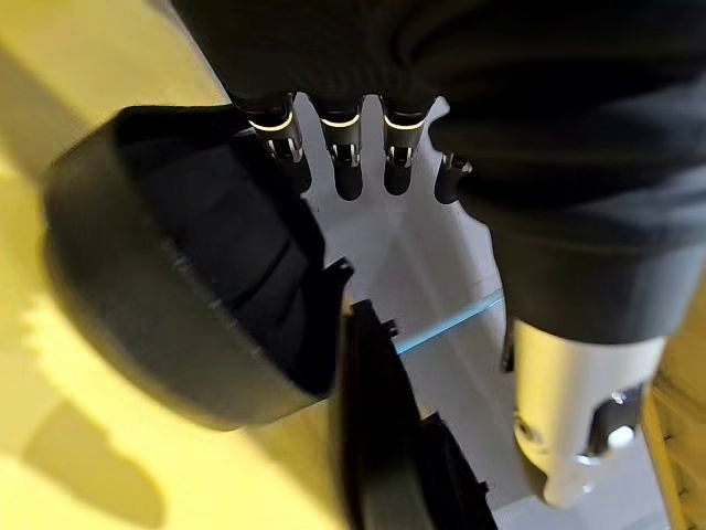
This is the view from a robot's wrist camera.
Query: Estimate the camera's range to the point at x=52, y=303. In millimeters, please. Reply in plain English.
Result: The depth at the point at x=52, y=303 is 107 millimeters.
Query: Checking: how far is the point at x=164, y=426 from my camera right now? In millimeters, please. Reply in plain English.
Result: The distance between the lens and the point at x=164, y=426 is 120 millimeters.
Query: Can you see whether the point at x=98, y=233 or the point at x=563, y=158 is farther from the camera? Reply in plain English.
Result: In this photo, of the point at x=98, y=233 and the point at x=563, y=158, the more distant one is the point at x=98, y=233.
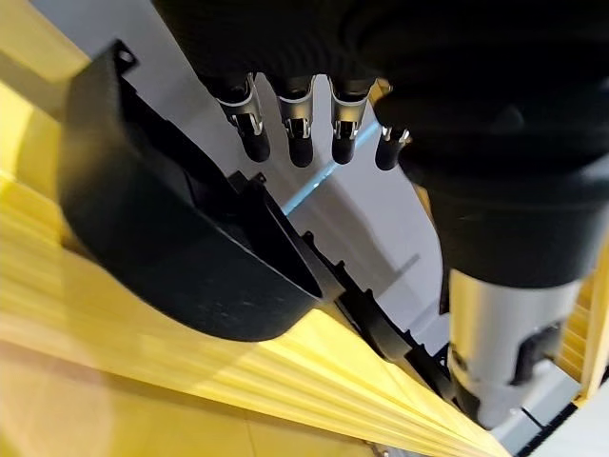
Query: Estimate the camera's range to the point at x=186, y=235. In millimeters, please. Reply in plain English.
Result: The depth at the point at x=186, y=235 is 111 millimeters.
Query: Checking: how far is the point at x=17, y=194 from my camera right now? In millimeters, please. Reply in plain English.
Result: The distance between the lens and the point at x=17, y=194 is 110 millimeters.
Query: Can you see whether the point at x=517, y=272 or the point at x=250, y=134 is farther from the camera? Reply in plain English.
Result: In this photo, of the point at x=517, y=272 and the point at x=250, y=134, the more distant one is the point at x=250, y=134.
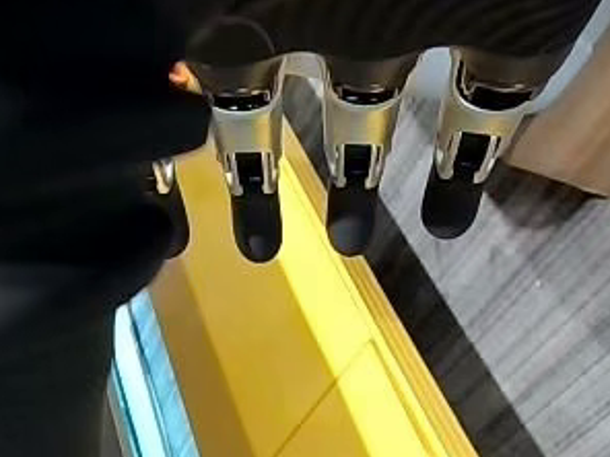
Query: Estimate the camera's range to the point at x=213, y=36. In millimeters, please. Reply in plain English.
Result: The depth at the point at x=213, y=36 is 119 millimeters.
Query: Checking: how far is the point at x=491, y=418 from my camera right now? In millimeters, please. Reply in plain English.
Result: The distance between the lens and the point at x=491, y=418 is 685 millimeters.
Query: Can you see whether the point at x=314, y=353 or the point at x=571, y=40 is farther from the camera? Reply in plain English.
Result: In this photo, of the point at x=314, y=353 and the point at x=571, y=40, the more distant one is the point at x=314, y=353.
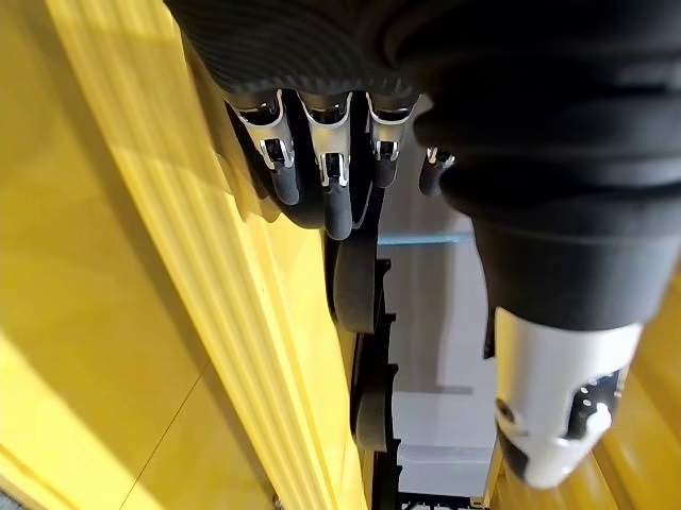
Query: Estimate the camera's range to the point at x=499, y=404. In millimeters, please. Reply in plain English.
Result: The depth at the point at x=499, y=404 is 81 millimeters.
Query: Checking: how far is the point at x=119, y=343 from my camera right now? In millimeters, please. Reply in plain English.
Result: The distance between the lens and the point at x=119, y=343 is 459 millimeters.
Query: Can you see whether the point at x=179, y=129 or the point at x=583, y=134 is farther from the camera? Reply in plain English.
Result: In this photo, of the point at x=179, y=129 and the point at x=583, y=134, the more distant one is the point at x=179, y=129.
